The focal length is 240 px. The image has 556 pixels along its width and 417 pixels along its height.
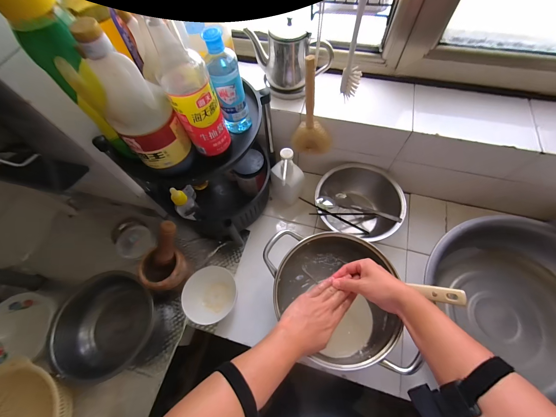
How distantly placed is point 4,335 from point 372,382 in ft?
2.72

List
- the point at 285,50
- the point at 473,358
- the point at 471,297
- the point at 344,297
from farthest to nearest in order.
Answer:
the point at 471,297
the point at 285,50
the point at 344,297
the point at 473,358

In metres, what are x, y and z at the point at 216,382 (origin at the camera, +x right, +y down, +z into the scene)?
(-0.079, 0.223, 0.304)

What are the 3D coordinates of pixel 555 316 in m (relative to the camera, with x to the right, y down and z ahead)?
(0.612, 0.238, 0.522)

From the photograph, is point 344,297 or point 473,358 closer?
point 473,358

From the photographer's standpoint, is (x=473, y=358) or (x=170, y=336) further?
(x=170, y=336)

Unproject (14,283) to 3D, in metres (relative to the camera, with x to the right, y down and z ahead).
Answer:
(-0.709, 0.203, 0.638)

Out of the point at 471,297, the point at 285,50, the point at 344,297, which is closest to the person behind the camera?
the point at 344,297

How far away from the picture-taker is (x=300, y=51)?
503 mm

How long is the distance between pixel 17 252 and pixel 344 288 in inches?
36.65

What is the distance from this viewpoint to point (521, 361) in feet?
1.65

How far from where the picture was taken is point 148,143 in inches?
13.19

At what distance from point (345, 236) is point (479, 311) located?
0.37 meters

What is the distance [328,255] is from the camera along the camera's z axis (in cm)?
55.3

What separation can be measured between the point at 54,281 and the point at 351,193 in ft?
2.84

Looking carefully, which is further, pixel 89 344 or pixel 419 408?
pixel 89 344

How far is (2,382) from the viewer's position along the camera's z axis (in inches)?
18.49

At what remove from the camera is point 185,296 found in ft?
1.79

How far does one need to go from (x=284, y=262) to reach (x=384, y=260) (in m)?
0.21

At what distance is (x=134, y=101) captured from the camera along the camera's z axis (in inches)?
11.42

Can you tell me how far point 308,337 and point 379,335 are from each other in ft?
0.58

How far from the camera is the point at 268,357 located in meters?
0.35

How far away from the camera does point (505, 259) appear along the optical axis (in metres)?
0.57
